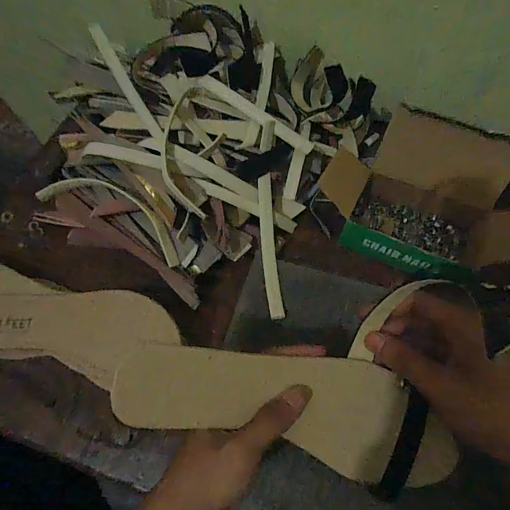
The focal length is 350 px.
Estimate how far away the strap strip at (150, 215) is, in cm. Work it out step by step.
Edge pixels: (38, 191), (179, 263)
Physical span ≈ 16.1 cm
Span in the image = sqrt((179 - 38)^2 + (263 - 191)^2) = 158 px
Distance from the camera = focal length * physical span / span in the image = 350 * 16.1 / 158 = 35.7 cm
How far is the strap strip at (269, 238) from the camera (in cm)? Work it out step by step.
Edge pixels: (262, 178), (277, 320)
Physical span ≈ 13.9 cm
Span in the image = sqrt((277 - 262)^2 + (320 - 178)^2) = 143 px
Distance from the camera = focal length * physical span / span in the image = 350 * 13.9 / 143 = 34.0 cm
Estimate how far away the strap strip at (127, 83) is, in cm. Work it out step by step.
Edge pixels: (91, 25), (158, 139)
Physical span ≈ 13.6 cm
Span in the image = sqrt((158 - 91)^2 + (139 - 25)^2) = 132 px
Distance from the camera = focal length * physical span / span in the image = 350 * 13.6 / 132 = 36.1 cm
